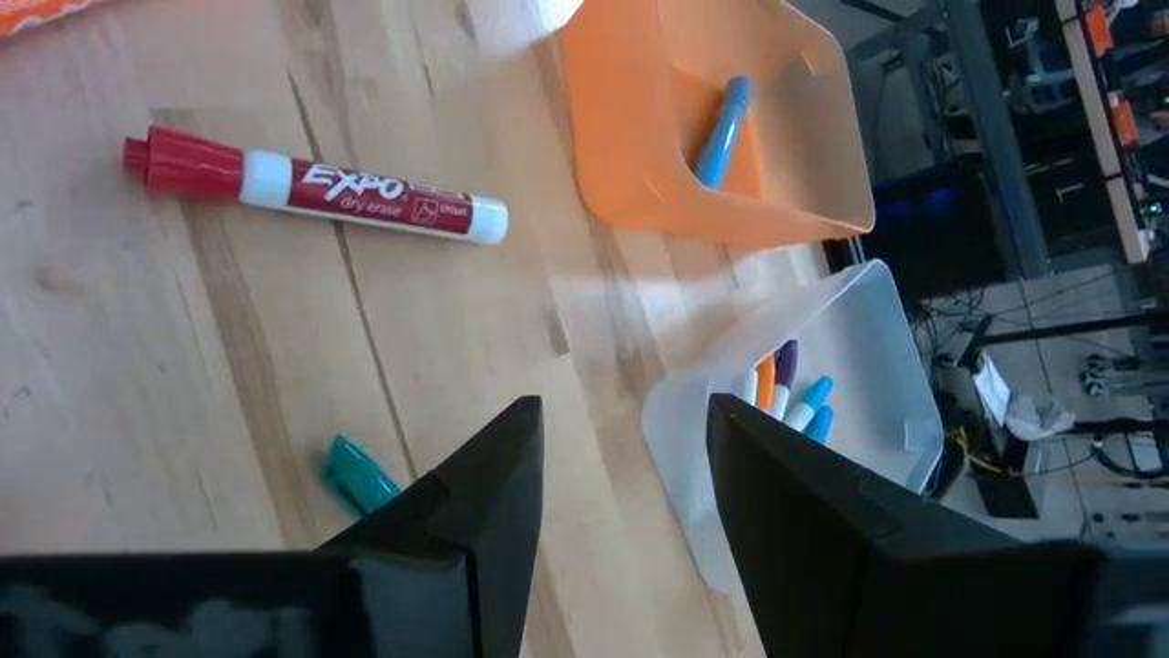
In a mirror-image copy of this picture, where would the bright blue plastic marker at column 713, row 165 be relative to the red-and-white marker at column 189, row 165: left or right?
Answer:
left
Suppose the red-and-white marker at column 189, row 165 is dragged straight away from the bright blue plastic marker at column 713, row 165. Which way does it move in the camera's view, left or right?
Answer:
left
